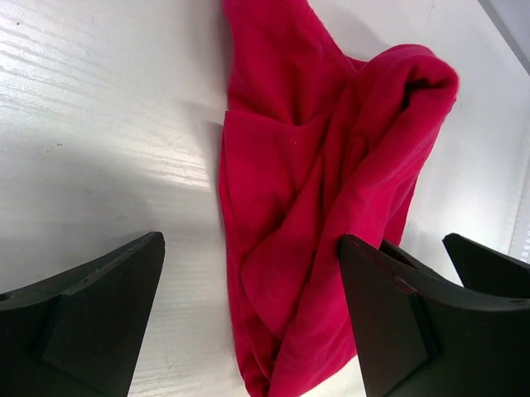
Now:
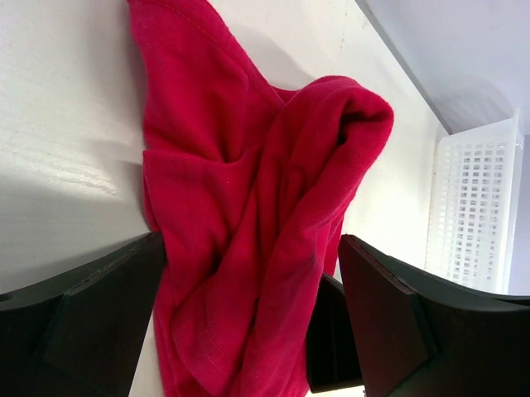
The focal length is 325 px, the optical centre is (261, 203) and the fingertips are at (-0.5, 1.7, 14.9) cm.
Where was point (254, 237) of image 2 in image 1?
[316, 195]
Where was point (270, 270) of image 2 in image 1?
[328, 223]
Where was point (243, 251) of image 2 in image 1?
[306, 208]
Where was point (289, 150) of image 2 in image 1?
[355, 117]
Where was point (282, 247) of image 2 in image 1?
[339, 206]
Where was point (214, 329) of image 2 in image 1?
[276, 274]
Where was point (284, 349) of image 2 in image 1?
[336, 300]
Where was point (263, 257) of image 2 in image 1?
[323, 215]
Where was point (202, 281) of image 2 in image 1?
[268, 233]
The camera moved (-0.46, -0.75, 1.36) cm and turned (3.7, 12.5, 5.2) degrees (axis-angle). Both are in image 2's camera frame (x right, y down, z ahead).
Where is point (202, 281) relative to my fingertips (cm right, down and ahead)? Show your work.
In image 1: (268, 233)
Lens distortion: small
With the camera's turn undone = (268, 233) rotated by (-3.7, -12.5, -5.2) degrees = (200, 258)
Shift in y = 258 - 281 = -23 px
Pixels from centre = 258 - 203 = 55 px
Depth = (focal length × move down - pixels from centre × move ahead) / shift = (325 × (-0.75) - 55 × 1.36) / (-23) = (-243.75 - 74.8) / (-23) = -318.55 / (-23) = 13.8 cm
Right of the camera = (x - centre x) × depth / focal length = (202 - 261) × 13.8 / 325 = -2.5 cm
Down from the camera = (y - centre y) × depth / focal length = (281 - 203) × 13.8 / 325 = 3.3 cm
From the fingertips = (right, down, depth) - fingertips = (-2.5, 3.3, 13.8) - (-0.5, 1.7, 14.9) = (-2.0, 1.6, -1.1) cm
Between the fingers? yes
